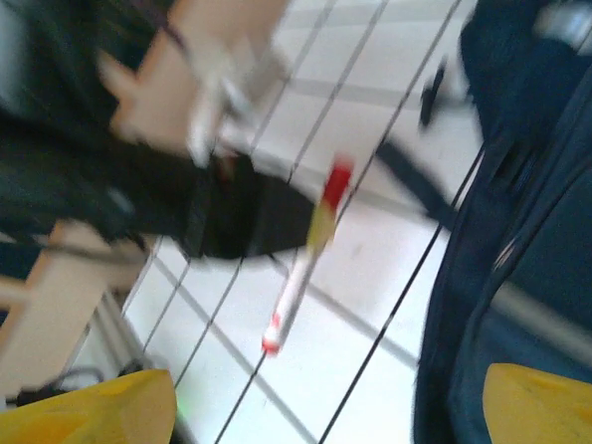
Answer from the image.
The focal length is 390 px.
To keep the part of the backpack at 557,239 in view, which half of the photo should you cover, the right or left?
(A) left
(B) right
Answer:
(A)
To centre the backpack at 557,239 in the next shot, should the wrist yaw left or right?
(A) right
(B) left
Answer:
(A)
